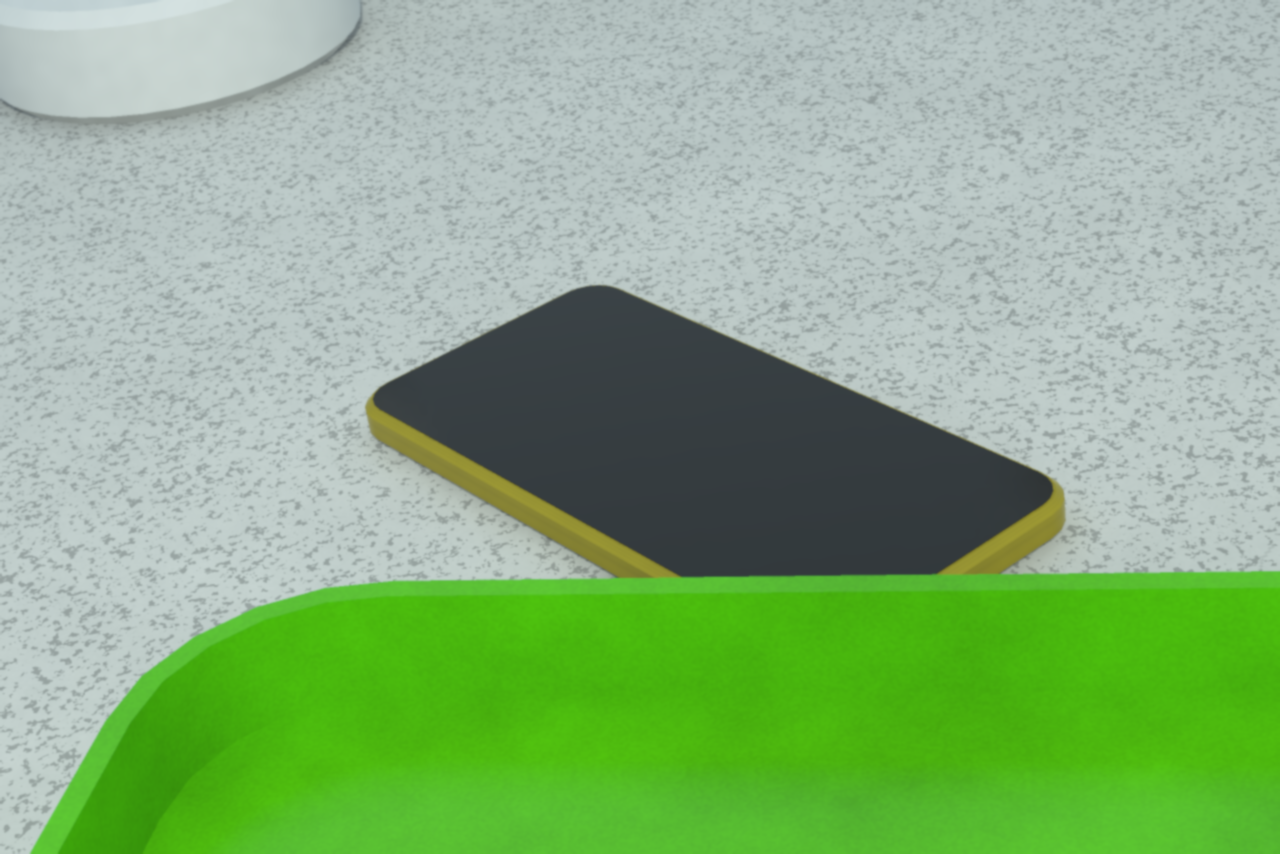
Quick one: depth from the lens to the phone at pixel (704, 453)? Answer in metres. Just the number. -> 0.461
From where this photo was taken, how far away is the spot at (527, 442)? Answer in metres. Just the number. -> 0.474
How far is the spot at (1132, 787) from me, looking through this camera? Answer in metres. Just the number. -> 0.368
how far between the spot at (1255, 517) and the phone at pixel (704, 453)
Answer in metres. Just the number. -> 0.107
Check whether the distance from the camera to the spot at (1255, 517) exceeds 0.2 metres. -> Yes
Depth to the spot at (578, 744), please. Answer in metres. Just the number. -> 0.395
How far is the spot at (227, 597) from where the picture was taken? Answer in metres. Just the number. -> 0.454
